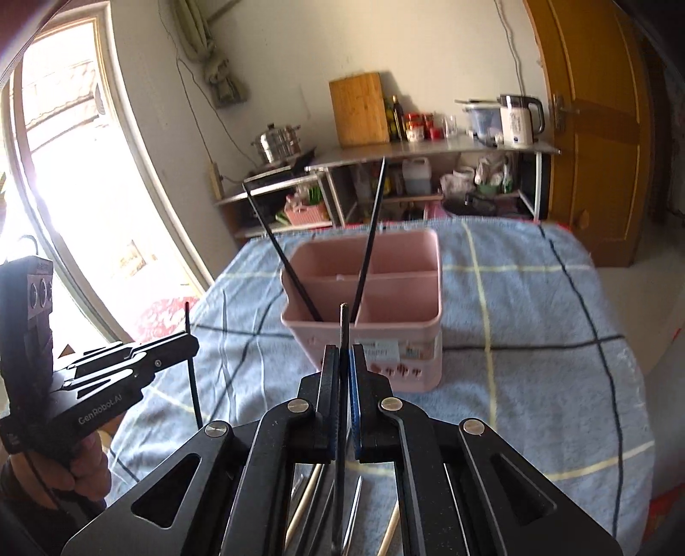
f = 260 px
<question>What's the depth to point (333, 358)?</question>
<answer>It's roughly 105 millimetres from the lens.</answer>
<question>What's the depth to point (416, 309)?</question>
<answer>It's roughly 242 millimetres from the lens.</answer>
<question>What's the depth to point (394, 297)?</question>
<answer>It's roughly 241 millimetres from the lens.</answer>
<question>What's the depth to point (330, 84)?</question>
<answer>It's roughly 1212 millimetres from the lens.</answer>
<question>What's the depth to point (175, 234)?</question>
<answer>It's roughly 1270 millimetres from the lens.</answer>
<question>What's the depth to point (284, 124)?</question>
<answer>It's roughly 1459 millimetres from the lens.</answer>
